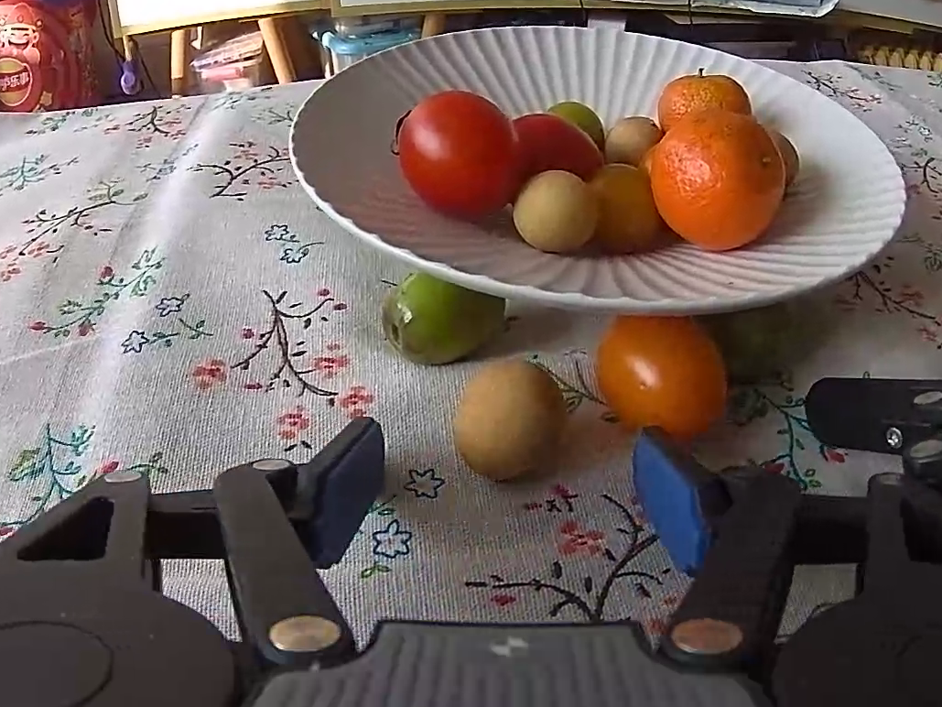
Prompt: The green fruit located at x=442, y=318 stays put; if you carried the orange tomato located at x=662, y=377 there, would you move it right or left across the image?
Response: left

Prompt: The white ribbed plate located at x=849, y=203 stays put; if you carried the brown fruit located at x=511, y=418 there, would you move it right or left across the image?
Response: right

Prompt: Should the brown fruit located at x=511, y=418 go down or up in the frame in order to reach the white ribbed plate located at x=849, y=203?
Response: up

